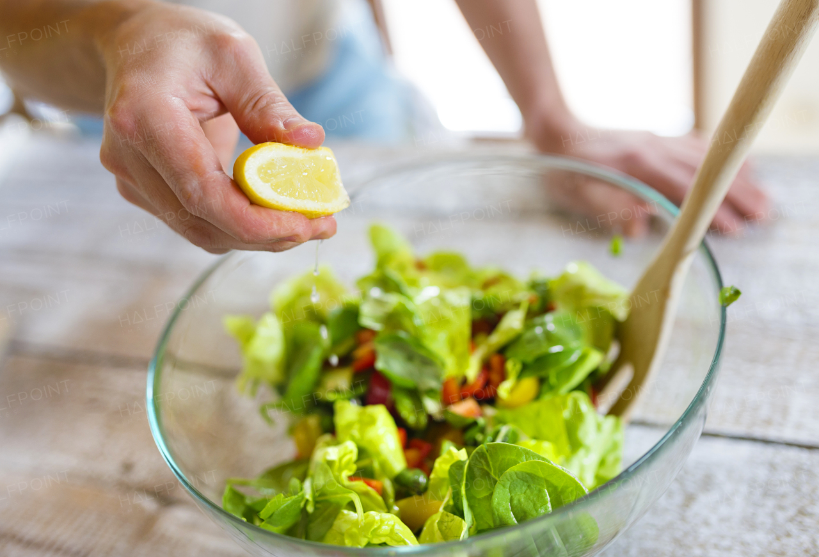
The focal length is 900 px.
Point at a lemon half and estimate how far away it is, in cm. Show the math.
Location: (292, 178)
Edge pixels: (233, 164), (349, 196)
Size in pixels = √((349 − 233)² + (196 − 164)²) = 120 px
Physical size ≈ 5.5 cm
Depth = focal length × physical size / size in pixels = 900 × 5.5 / 120 = 41.2 cm
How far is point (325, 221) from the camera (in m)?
0.421
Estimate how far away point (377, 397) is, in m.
0.519
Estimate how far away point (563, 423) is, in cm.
46.8
